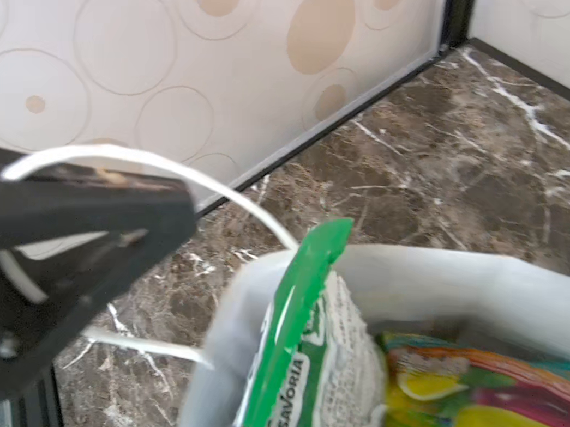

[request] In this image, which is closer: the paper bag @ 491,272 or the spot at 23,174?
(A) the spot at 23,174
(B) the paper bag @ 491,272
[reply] (A) the spot at 23,174
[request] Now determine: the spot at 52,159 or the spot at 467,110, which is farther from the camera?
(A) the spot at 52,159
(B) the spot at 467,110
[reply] (B) the spot at 467,110
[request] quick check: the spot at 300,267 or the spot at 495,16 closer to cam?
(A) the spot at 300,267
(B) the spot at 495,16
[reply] (A) the spot at 300,267
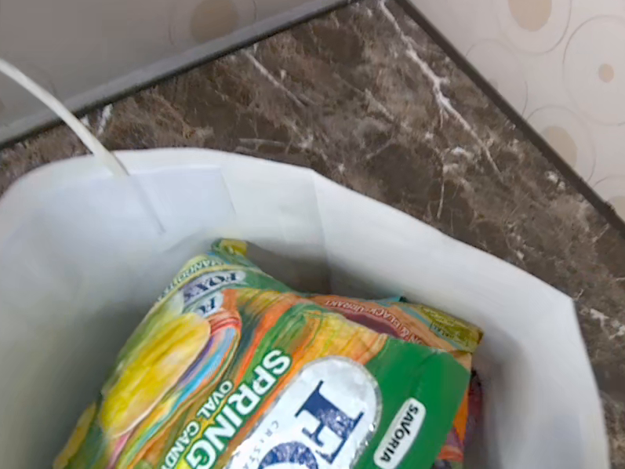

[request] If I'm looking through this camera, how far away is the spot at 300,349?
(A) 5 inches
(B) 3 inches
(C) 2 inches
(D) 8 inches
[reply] (D) 8 inches
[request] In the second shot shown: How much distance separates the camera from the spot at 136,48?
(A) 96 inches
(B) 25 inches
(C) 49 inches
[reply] (B) 25 inches
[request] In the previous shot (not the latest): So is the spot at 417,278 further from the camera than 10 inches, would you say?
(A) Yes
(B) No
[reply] (B) No
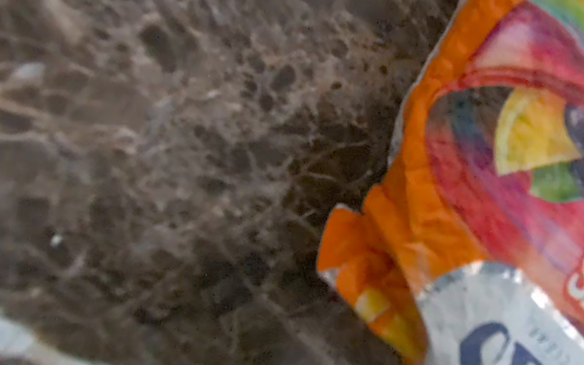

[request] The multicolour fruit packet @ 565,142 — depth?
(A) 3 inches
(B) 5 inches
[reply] (A) 3 inches
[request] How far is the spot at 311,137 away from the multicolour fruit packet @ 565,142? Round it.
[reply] 2 inches
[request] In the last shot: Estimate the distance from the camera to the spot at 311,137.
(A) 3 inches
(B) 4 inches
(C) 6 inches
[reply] (B) 4 inches
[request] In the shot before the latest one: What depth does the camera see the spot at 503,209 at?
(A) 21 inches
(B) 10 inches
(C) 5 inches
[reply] (A) 21 inches
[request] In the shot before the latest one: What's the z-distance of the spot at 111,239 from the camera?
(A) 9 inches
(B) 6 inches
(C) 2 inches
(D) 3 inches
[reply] (A) 9 inches
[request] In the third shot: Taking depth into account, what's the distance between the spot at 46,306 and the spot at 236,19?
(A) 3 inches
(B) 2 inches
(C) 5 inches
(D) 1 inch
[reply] (B) 2 inches
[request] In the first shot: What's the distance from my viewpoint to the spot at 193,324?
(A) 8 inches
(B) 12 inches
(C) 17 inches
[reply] (C) 17 inches
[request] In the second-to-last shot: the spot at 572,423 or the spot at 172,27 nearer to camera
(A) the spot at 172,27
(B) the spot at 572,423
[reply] (B) the spot at 572,423
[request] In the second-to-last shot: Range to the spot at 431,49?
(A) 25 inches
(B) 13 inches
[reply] (A) 25 inches
